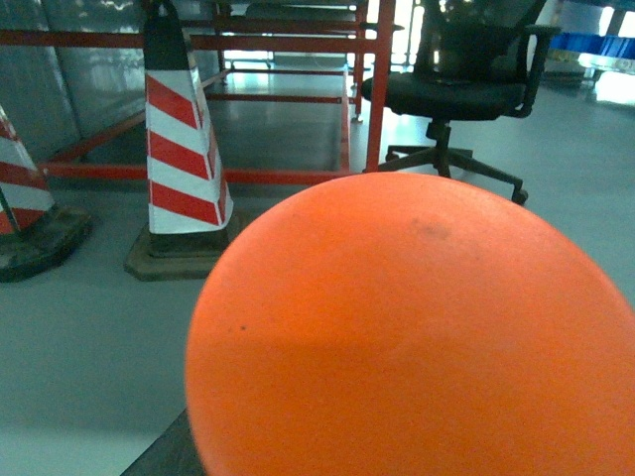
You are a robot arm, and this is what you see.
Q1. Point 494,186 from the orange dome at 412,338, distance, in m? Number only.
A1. 1.825

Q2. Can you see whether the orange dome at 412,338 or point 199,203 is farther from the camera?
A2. point 199,203

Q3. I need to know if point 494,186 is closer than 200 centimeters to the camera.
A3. yes

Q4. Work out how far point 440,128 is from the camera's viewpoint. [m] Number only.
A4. 1.484

